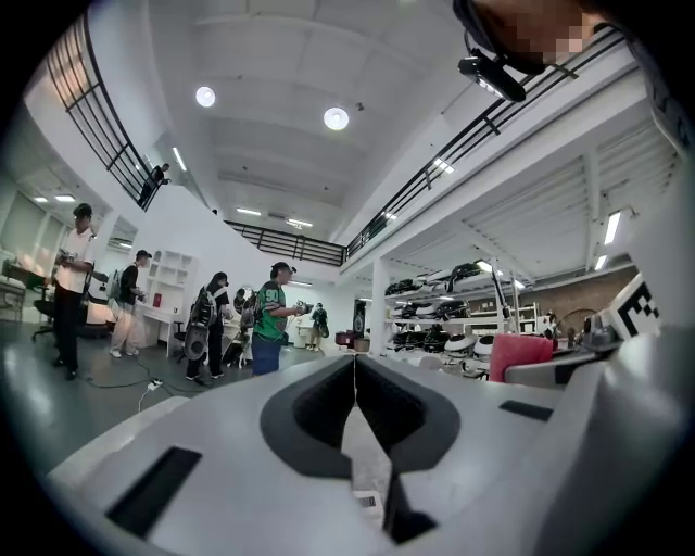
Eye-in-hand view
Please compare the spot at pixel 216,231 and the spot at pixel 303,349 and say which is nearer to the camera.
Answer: The spot at pixel 216,231.
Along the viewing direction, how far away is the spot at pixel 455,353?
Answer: 153 centimeters.
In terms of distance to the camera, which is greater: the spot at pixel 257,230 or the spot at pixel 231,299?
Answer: The spot at pixel 257,230.
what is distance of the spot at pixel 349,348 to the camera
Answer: 209 centimeters.
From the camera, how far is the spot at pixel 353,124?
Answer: 362 centimeters.
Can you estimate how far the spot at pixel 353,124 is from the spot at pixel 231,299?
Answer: 542 centimeters.
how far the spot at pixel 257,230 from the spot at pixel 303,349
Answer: 429 centimeters.
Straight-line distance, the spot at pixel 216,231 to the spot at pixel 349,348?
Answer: 364 centimeters.
